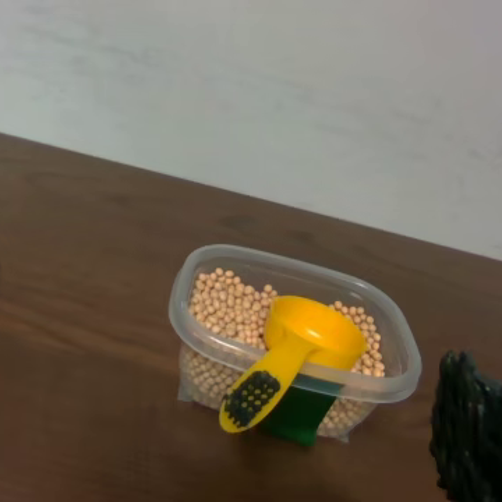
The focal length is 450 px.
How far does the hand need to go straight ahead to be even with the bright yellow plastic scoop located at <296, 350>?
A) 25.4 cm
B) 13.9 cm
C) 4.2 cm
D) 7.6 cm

B) 13.9 cm

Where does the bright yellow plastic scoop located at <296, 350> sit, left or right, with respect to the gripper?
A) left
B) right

B) right

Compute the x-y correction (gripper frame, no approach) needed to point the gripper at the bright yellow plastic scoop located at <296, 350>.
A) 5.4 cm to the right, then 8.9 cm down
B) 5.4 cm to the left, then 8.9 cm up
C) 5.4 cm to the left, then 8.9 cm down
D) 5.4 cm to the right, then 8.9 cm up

A) 5.4 cm to the right, then 8.9 cm down

